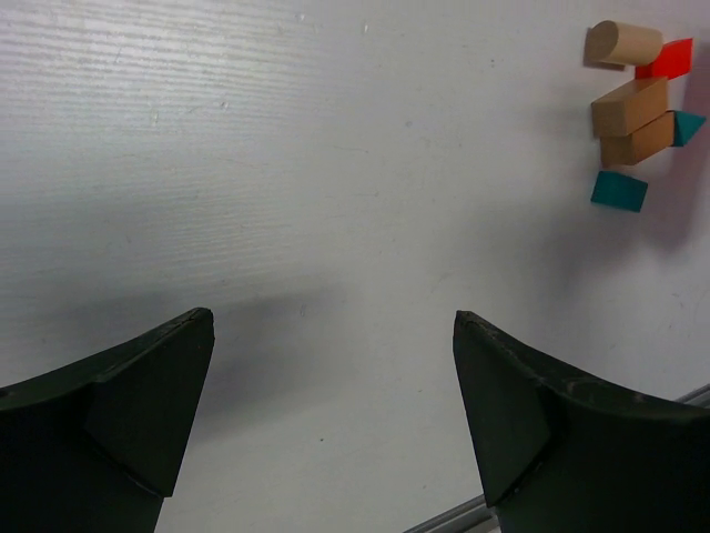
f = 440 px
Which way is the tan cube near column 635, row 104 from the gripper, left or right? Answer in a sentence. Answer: Compared with the jaws, the tan cube near column 635, row 104 is off to the right.
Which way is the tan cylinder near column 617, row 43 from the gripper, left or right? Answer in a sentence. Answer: Compared with the jaws, the tan cylinder near column 617, row 43 is off to the right.
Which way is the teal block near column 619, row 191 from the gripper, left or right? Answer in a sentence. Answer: Compared with the jaws, the teal block near column 619, row 191 is off to the right.
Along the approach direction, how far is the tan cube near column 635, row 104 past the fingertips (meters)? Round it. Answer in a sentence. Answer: Along where the gripper points, the separation between its tips and the tan cube near column 635, row 104 is 0.20 m.
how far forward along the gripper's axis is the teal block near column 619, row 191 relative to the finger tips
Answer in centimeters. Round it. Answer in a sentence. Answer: The remaining forward travel before the fingers are even with the teal block near column 619, row 191 is 18 cm.
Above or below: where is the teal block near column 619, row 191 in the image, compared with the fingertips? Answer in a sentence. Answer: The teal block near column 619, row 191 appears above the fingertips in the image.
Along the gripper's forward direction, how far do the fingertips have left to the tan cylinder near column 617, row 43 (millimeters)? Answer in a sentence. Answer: The axial distance from the jaws to the tan cylinder near column 617, row 43 is 209 mm.
